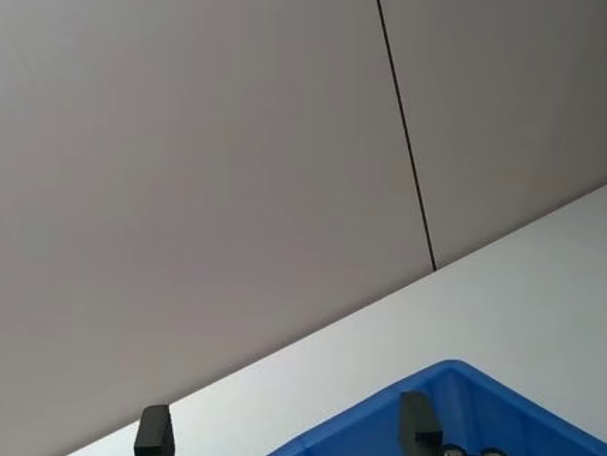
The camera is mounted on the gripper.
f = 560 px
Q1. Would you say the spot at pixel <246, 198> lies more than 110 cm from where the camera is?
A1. No.

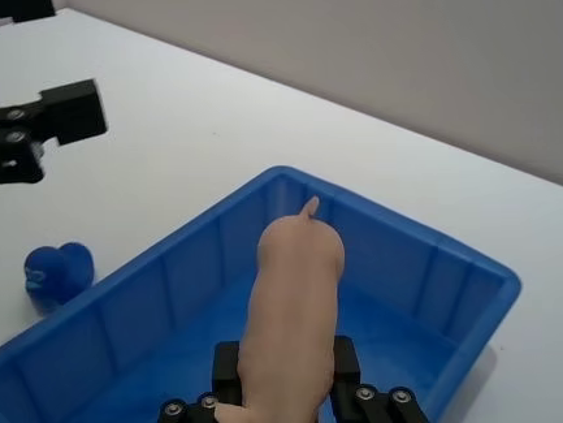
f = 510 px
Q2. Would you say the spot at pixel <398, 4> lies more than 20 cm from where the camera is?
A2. Yes.

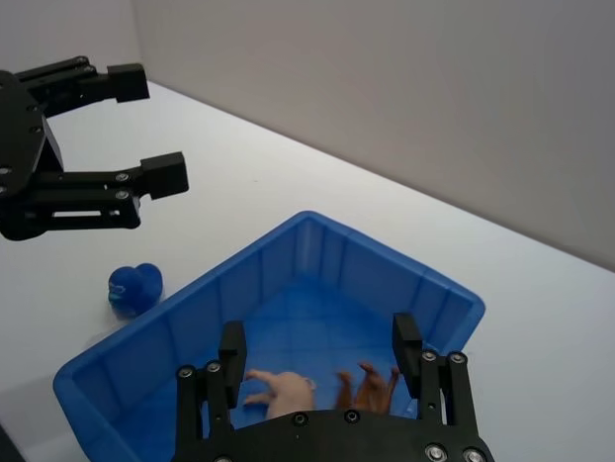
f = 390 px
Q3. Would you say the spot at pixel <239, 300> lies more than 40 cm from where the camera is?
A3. No.

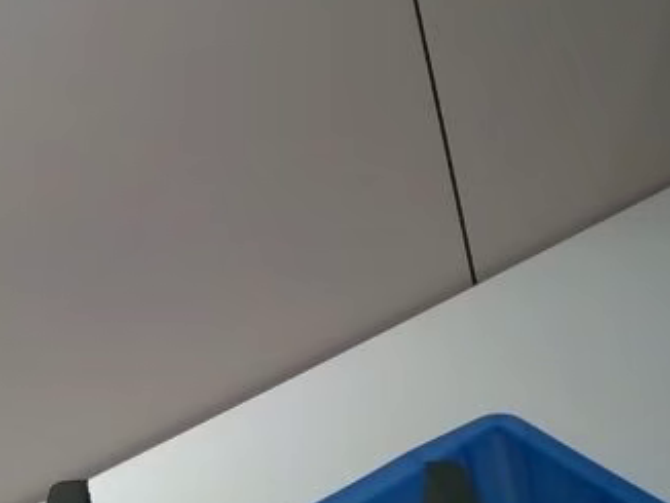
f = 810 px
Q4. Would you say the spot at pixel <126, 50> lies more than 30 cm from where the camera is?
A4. Yes.

